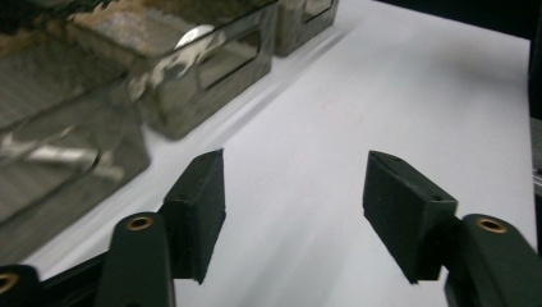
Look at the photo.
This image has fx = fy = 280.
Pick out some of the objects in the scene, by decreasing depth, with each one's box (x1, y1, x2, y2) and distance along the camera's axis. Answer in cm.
- clear gray plastic bin: [275, 0, 339, 56], 32.0 cm
- clear gray plastic bin: [64, 0, 276, 138], 19.2 cm
- white cylindrical object: [26, 145, 100, 170], 18.7 cm
- clear gray plastic bin: [0, 32, 150, 265], 16.5 cm

